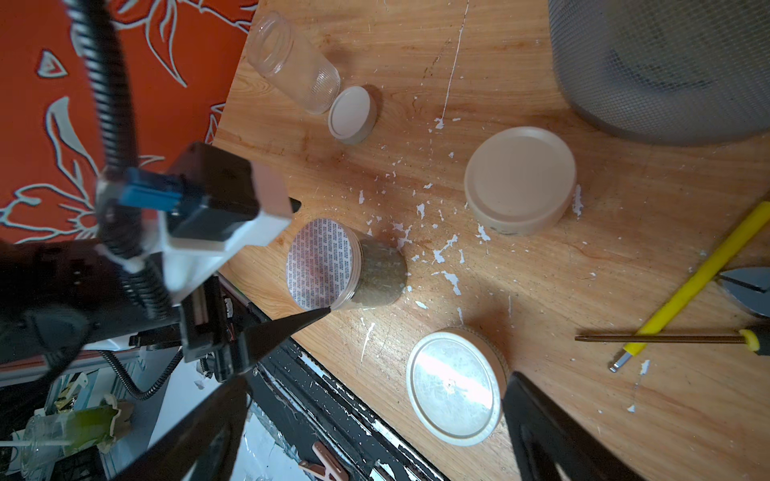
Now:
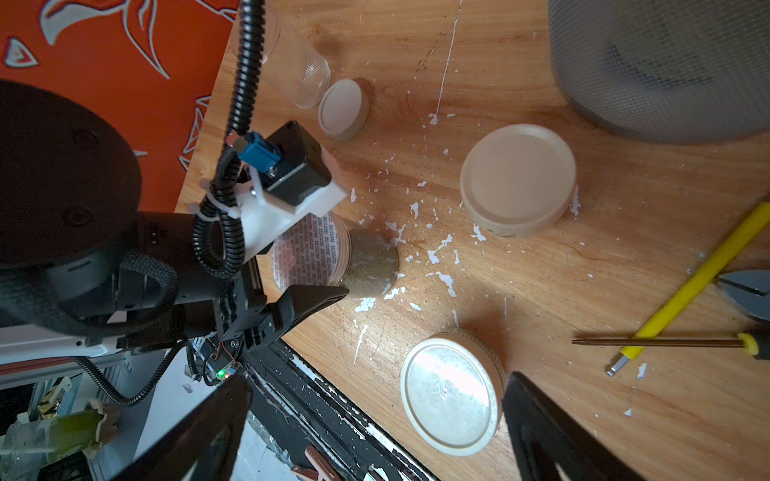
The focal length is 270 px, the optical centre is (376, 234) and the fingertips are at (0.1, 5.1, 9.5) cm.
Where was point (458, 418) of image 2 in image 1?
[462, 410]
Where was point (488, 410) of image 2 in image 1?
[491, 401]
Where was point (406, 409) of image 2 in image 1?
[412, 402]
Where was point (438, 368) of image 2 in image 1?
[443, 361]
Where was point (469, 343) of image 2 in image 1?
[473, 338]
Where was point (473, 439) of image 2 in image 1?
[476, 429]
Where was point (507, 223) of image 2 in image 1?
[509, 221]
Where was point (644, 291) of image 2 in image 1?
[646, 289]
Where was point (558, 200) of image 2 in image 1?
[559, 199]
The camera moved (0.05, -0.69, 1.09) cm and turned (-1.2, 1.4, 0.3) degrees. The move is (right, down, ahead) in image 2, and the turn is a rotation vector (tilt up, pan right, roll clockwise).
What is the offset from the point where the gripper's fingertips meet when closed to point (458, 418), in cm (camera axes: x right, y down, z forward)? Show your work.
Same point in image 1: (462, 410)
Lens distortion: small
Without the rotation = (462, 410) rotated by (1.2, -1.4, -0.3) degrees = (455, 400)
Parallax in y = 400 - 418 = -18 px
Pixels from centre = 400 - 234 = 166 px
Depth = (focal length * move down - pixels from centre * move ahead) / parallax = (270 * (-0.69) - 166 * 1.09) / (-18) = (-186.3 - 180.94) / (-18) = -367.24 / (-18) = 20.4 cm
Right of the camera ≈ 6.2 cm
Down from the camera ≈ 13.0 cm
From the fingertips = (right, down, depth) - fingertips = (6.2, 13.0, 20.4) - (0.1, 5.1, 9.5) = (6.1, 7.9, 10.9) cm
Between the fingers? no
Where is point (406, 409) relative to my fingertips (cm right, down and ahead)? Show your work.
Same point in image 1: (412, 402)
Lens distortion: small
Without the rotation = (412, 402) rotated by (1.2, -1.4, -0.3) degrees = (406, 394)
Parallax in y = 394 - 409 = -15 px
Pixels from centre = 394 - 234 = 160 px
Depth = (focal length * move down - pixels from centre * move ahead) / parallax = (270 * (-0.69) - 160 * 1.09) / (-15) = (-186.3 - 174.4) / (-15) = -360.7 / (-15) = 24.0 cm
Right of the camera ≈ 2.7 cm
Down from the camera ≈ 14.5 cm
From the fingertips = (right, down, depth) - fingertips = (2.7, 14.5, 24.0) - (0.1, 5.1, 9.5) = (2.6, 9.4, 14.5) cm
Between the fingers? no
